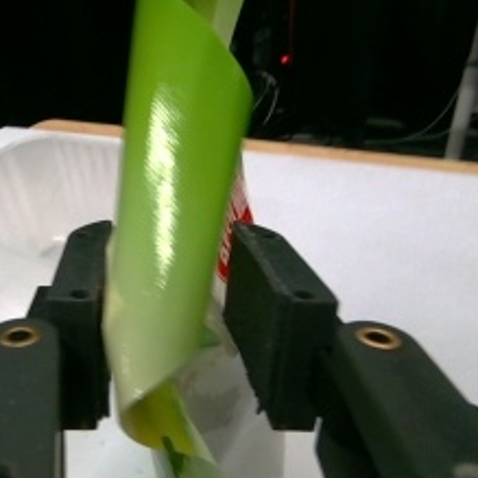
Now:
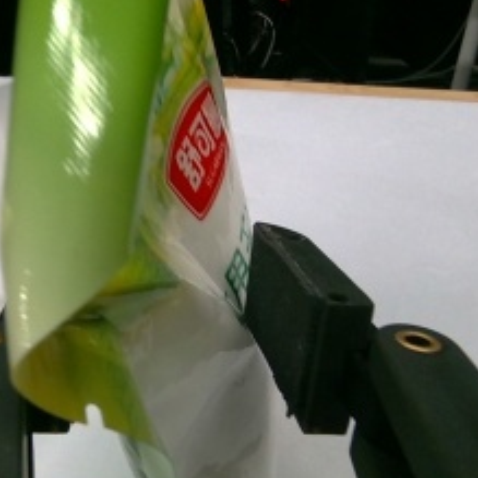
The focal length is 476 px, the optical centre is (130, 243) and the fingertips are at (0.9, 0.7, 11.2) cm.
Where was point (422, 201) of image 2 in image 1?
[416, 267]
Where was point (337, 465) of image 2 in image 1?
out of view
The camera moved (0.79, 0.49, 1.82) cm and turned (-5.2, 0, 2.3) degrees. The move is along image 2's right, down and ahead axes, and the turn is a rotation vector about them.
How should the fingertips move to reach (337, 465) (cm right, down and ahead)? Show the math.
In image 1: out of view, so can't triangulate
Depth by eye: about 18.2 cm
Right of the camera = (x - centre x) * depth / focal length = (337 - 130) * 18.2 / 476 = 7.9 cm
Down from the camera = (y - centre y) * depth / focal length = (465 - 243) * 18.2 / 476 = 8.5 cm
Offset = (right, down, depth) - fingertips = (7.9, 8.5, 18.2) - (0.9, 0.7, 11.2) = (7.0, 7.8, 7.0) cm
If I closed now, would that point be between the fingertips? no
